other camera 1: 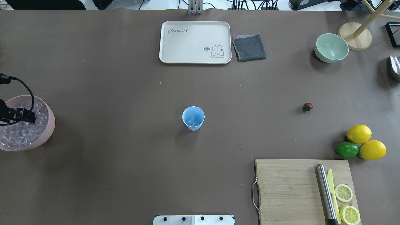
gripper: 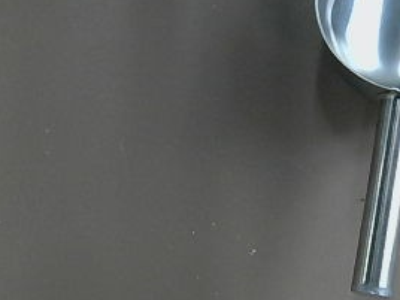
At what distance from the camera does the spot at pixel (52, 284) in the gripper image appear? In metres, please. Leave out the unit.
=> 0.375
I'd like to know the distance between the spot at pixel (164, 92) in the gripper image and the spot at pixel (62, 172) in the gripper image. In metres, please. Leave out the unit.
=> 0.069
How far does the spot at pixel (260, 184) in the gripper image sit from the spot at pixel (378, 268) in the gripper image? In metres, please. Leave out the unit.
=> 0.091
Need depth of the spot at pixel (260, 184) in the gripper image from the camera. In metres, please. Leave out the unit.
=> 0.369
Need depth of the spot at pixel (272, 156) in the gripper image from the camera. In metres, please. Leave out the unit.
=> 0.370
